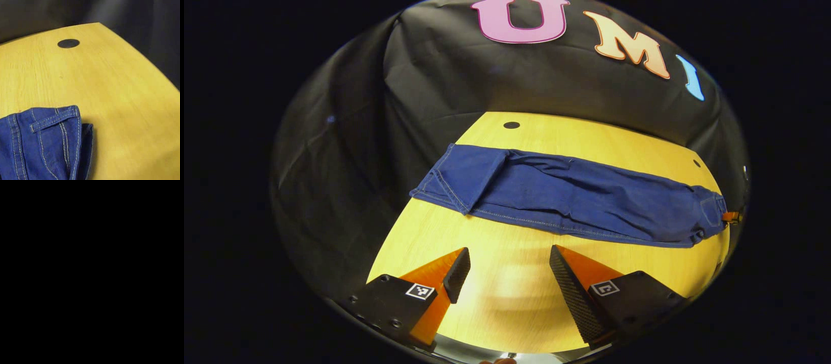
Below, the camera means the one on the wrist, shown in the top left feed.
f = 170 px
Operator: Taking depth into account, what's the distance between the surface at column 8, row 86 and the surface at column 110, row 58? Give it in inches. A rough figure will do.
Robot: 9
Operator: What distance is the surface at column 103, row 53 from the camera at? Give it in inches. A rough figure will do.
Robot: 14
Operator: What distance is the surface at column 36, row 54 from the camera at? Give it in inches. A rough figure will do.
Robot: 15
